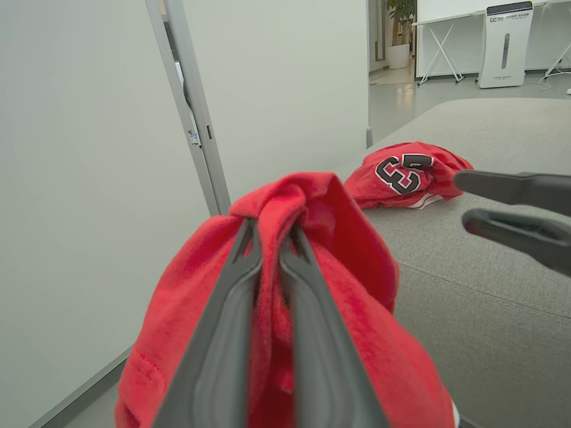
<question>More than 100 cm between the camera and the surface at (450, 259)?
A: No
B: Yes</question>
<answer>A: No</answer>
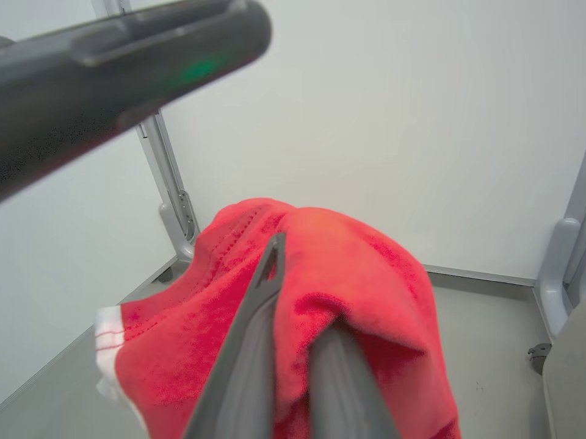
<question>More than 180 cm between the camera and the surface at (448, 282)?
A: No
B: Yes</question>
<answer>A: No</answer>
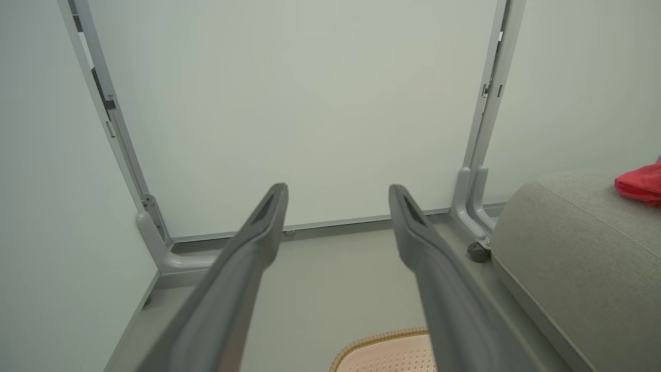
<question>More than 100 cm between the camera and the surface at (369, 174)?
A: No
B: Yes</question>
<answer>A: No</answer>
